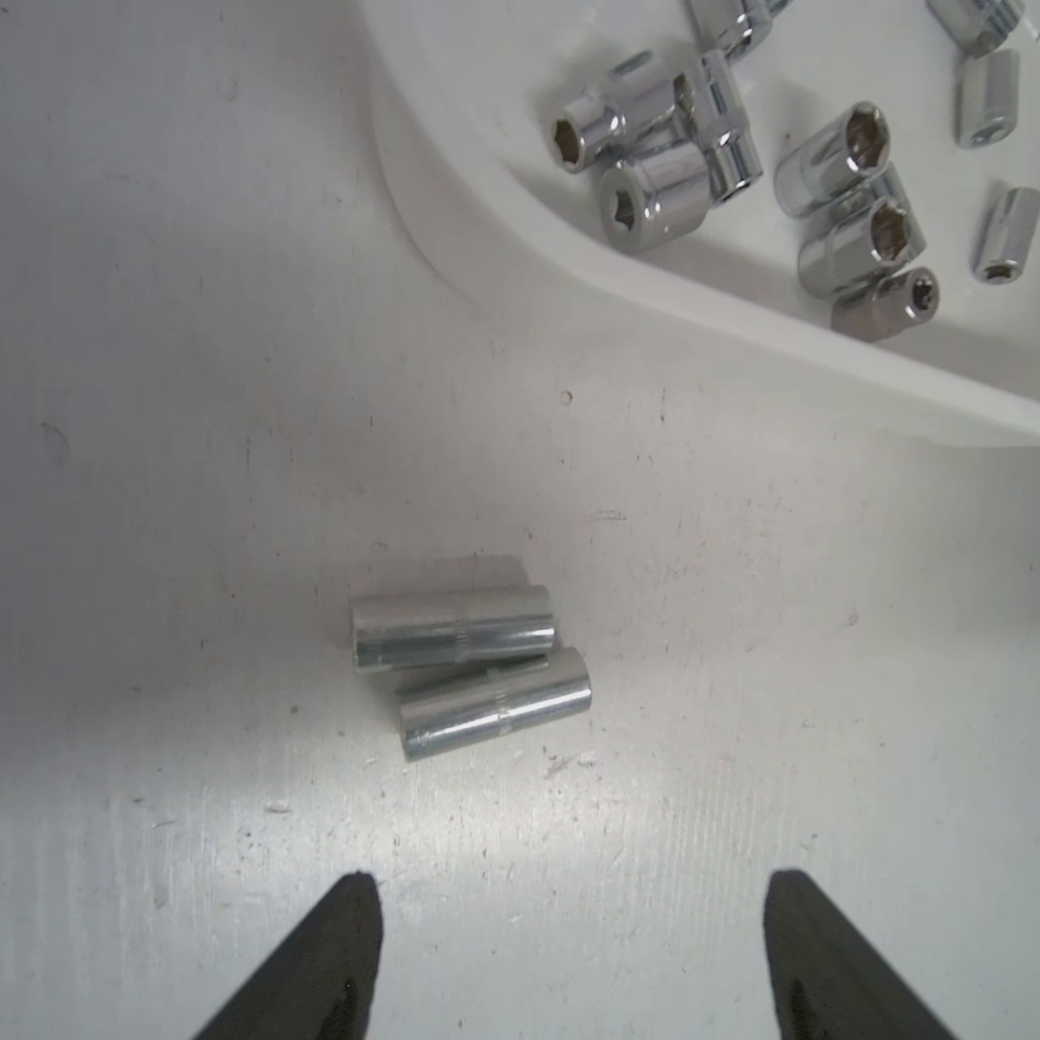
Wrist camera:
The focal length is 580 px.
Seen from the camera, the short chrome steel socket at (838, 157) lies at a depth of 0.163 meters.
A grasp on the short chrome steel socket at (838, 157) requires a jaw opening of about 0.017 meters.
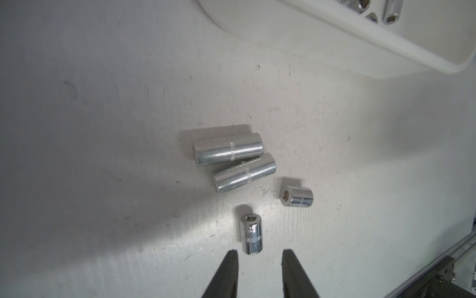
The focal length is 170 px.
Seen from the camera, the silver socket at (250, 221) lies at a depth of 0.135 meters.
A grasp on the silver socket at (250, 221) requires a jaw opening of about 0.017 meters.
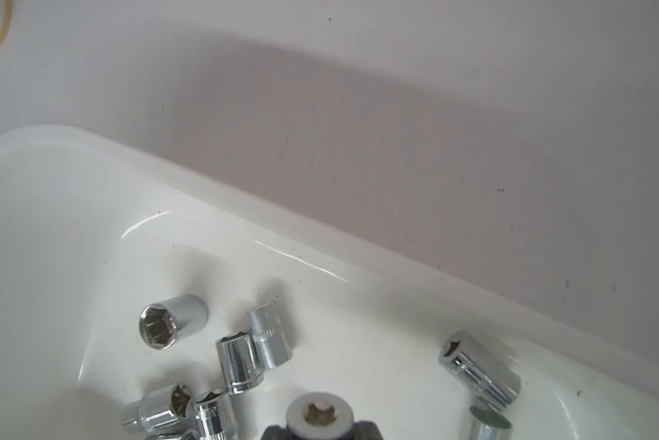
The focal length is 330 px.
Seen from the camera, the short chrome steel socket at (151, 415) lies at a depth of 0.155 meters.
